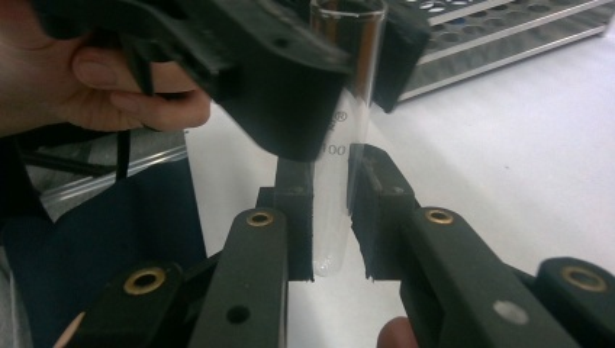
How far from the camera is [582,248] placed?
0.574ft

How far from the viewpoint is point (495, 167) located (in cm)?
22.0

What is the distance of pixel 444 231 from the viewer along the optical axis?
69 millimetres

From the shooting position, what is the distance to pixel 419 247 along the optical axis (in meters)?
0.07

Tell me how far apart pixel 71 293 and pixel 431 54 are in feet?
1.10

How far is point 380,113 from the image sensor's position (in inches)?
10.82

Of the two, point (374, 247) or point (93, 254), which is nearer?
point (374, 247)

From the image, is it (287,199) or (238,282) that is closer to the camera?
(238,282)

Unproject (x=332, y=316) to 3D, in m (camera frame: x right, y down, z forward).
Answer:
(0.014, 0.076, 0.167)

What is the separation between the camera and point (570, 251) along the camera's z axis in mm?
174

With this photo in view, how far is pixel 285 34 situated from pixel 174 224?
25.6 cm

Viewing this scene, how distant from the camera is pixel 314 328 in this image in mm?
164

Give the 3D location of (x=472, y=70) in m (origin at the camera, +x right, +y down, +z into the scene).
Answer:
(0.148, -0.093, 0.280)

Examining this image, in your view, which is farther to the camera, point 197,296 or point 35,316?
point 35,316

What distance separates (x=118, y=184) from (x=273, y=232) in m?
0.30

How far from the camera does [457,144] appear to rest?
0.785ft

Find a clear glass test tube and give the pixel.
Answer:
(338, 158)

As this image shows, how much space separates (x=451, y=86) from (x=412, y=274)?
26.0cm
